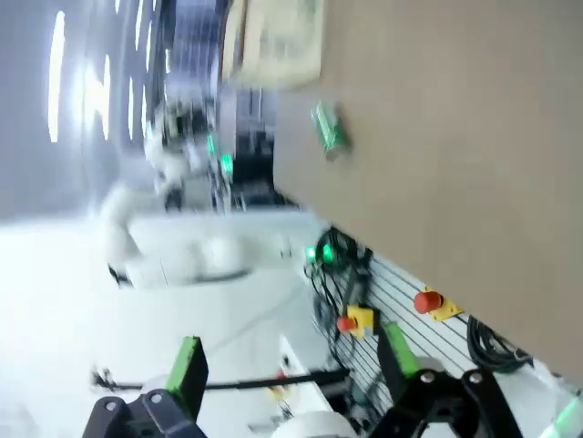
Verify: pixel (48, 268) has smaller depth from the camera than pixel (164, 26). Return JSON.
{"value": true}
Camera-wise, pixel (393, 115) or pixel (473, 125), which is closer? Return JSON.
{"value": "pixel (473, 125)"}
Tell me the distance from the viewpoint to pixel (310, 191). Give it in mm. Return JSON.
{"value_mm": 869}
